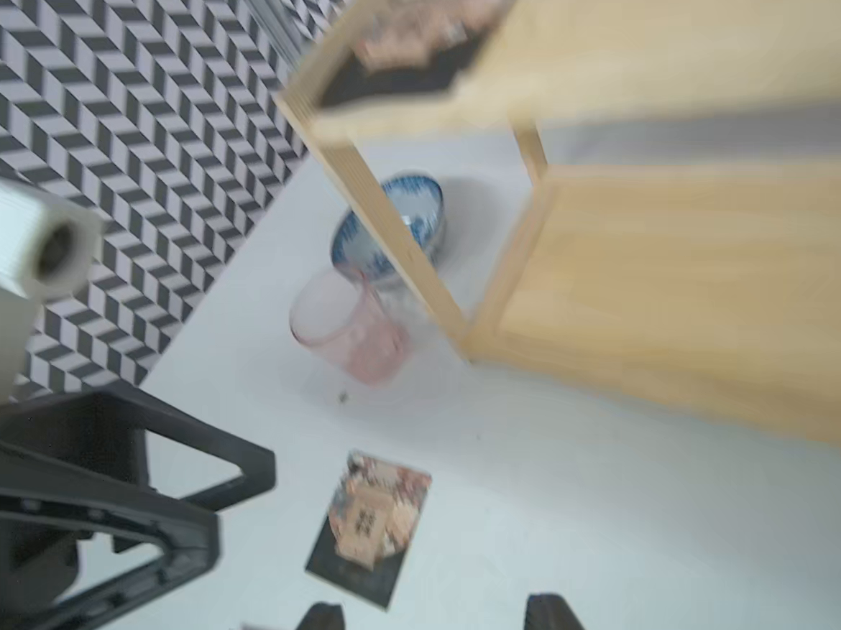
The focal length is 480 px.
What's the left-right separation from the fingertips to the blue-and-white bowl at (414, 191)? 1.4 cm right
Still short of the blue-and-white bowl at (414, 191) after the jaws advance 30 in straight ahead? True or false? false
